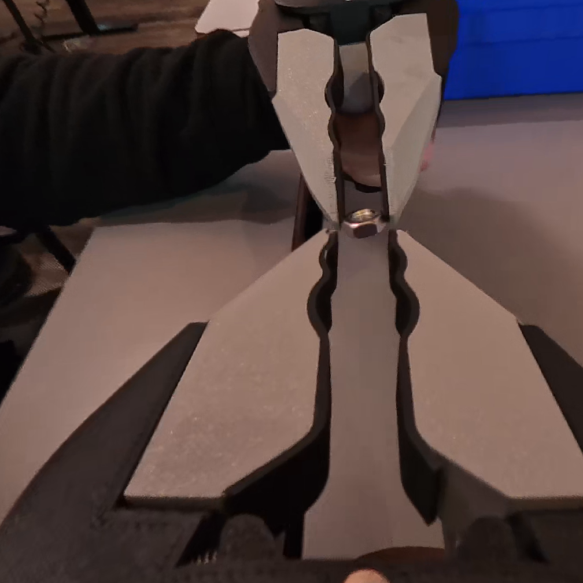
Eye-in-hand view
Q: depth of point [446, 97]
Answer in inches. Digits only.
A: 15.9
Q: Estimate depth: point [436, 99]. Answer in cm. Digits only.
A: 17.1
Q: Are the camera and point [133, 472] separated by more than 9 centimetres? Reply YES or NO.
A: NO.
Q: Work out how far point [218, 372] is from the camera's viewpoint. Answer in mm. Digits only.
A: 86
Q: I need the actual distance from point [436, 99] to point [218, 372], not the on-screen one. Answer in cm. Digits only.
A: 14.0
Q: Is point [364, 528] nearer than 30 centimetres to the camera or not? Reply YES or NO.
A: YES.
